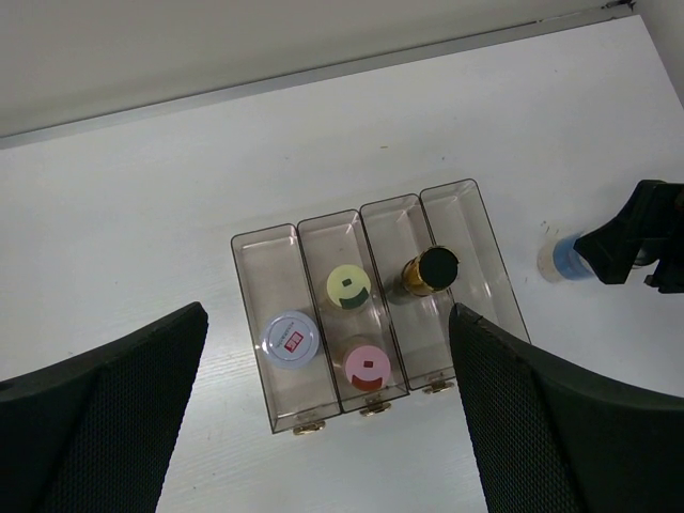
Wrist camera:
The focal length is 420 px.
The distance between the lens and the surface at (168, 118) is fifty-seven centimetres.
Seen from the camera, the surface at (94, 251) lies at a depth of fifty-three centimetres.
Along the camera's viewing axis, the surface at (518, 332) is fifty-six centimetres out.
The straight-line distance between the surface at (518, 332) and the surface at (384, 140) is thirty-two centimetres.
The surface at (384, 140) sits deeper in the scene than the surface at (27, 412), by fifty-three centimetres.
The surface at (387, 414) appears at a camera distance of fifty-three centimetres.
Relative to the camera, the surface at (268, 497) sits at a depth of fifty centimetres.
